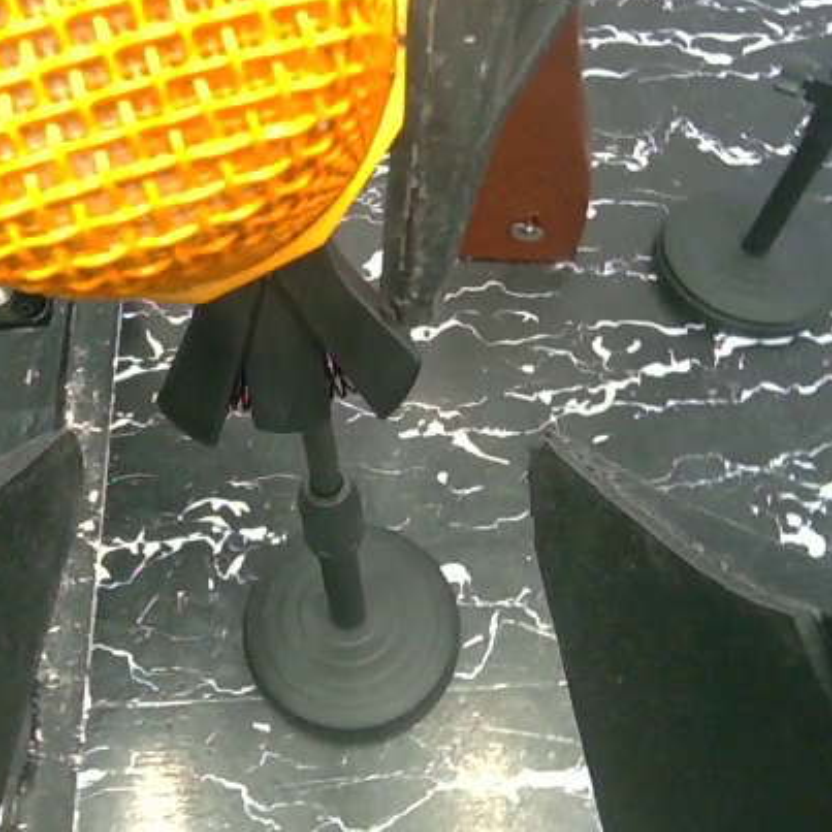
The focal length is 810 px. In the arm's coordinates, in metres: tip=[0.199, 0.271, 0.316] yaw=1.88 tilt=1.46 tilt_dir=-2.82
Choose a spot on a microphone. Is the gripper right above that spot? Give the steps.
Microphone: at (98, 67)
Spot straight below the gripper: (300, 452)
Error right in the image ≈ -0.011 m
Error up in the image ≈ -0.013 m (as if seen from straight overhead; perspective puts the point's pixel above the landing spot)
Image right, in the arm's axes = (cos(yaw), sin(yaw)) = (cos(1.88), sin(1.88)) = (-0.304, 0.953)
Image up, in the arm's axes = (-sin(yaw), cos(yaw)) = (-0.953, -0.304)
Move = error right × image right + error up × image up = -0.011 × (-0.304, 0.953) + (-0.013) × (-0.953, -0.304) = (0.016, -0.007) m
Goal = tip + move = (0.199, 0.271) + (0.016, -0.007) = (0.215, 0.264) m
Distance to move = √(0.016² + (-0.007)²) = 0.017 m
Lined up (within 0.02 m)? 0.017 < 0.02, so yes
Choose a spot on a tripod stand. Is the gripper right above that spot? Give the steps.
Tripod stand: at (352, 630)
Spot straight below the gripper: (300, 452)
Error right in the image ≈ 0.008 m
Error up in the image ≈ 0.046 m (as if seen from straight overhead; perspective puts the point's pixel below the landing spot)
Image right, in the arm's axes = (cos(yaw), sin(yaw)) = (cos(1.88), sin(1.88)) = (-0.304, 0.953)
Image up, in the arm's axes = (-sin(yaw), cos(yaw)) = (-0.953, -0.304)
Move = error right × image right + error up × image up = 0.008 × (-0.304, 0.953) + 0.046 × (-0.953, -0.304) = (-0.046, -0.006) m
Goal = tip + move = (0.199, 0.271) + (-0.046, -0.006) = (0.153, 0.265) m
Distance to move = √((-0.046)² + (-0.006)²) = 0.046 m
Lined up (within 0.02 m)? 0.046 ≥ 0.02, so no
